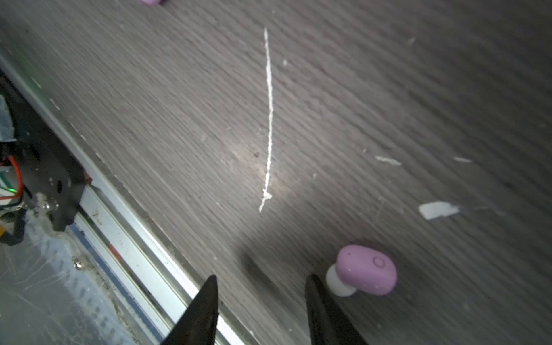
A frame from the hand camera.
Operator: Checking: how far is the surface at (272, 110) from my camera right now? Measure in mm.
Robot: 87 mm
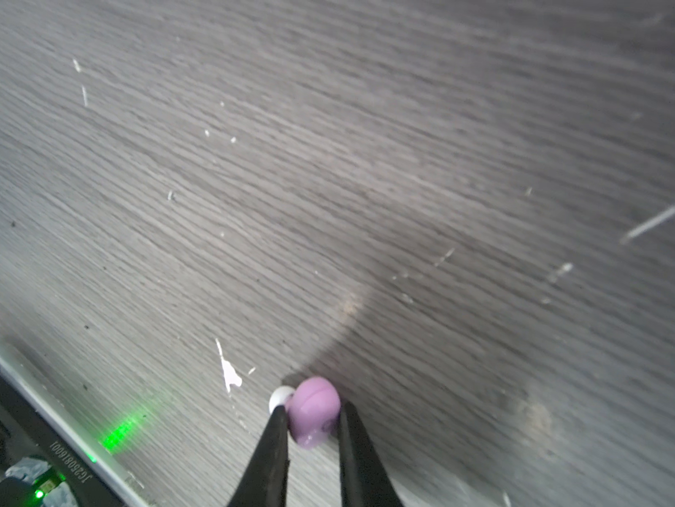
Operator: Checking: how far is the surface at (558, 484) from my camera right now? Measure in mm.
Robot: 79 mm
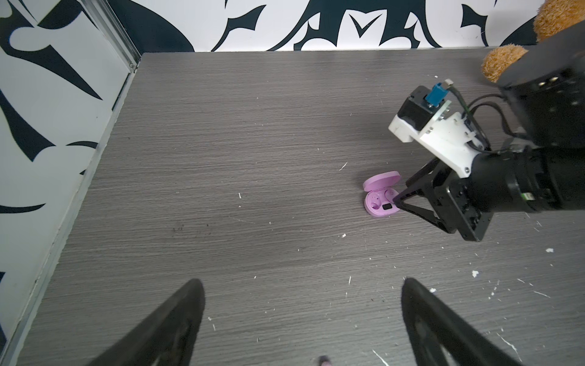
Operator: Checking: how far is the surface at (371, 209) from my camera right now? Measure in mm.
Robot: 321 mm
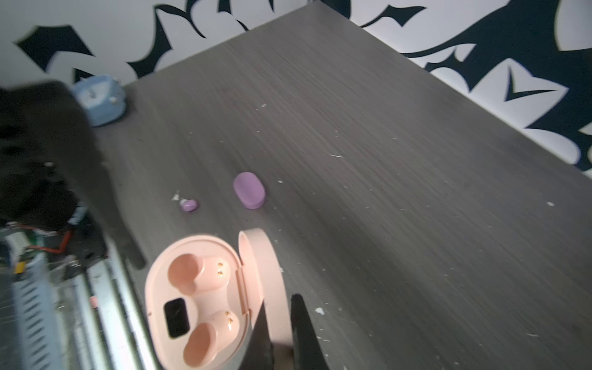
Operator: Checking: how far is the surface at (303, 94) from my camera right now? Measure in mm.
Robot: 459 mm
